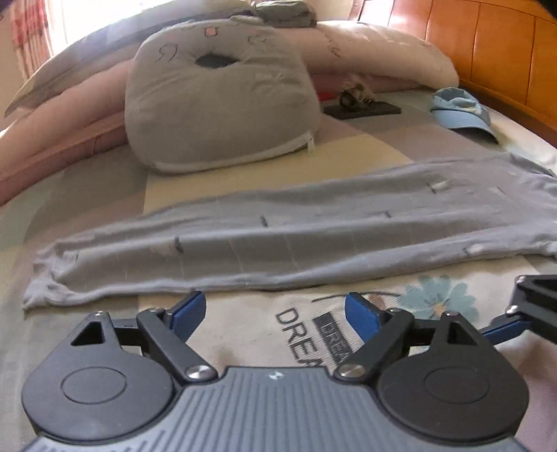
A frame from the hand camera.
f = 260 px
**Question:** From the long grey garment seen at column 296, row 236, how far is the spot at column 272, row 261? A rough figure will do. Say it as you would aloud.
**Answer:** Three centimetres.

**Question:** If you stretched a string from the spot at column 290, row 321 straight to the spot at column 267, row 341, how long would it be? A rough figure will do. Say it as you would aloud.
**Answer:** Two centimetres.

**Question:** Compute the depth of the spot at column 422, row 203 in camera coordinates. A rough figure will do. Say it as you would aloud.
**Answer:** Twenty-five centimetres.

**Question:** Does the gap between the lens and the long grey garment seen at column 296, row 236 exceed 28 centimetres? Answer yes or no.
**Answer:** No.

**Question:** Estimate how far from the lens the spot at column 290, row 321 is. A rough figure will do. Say it as you would aloud.
**Answer:** Sixteen centimetres.

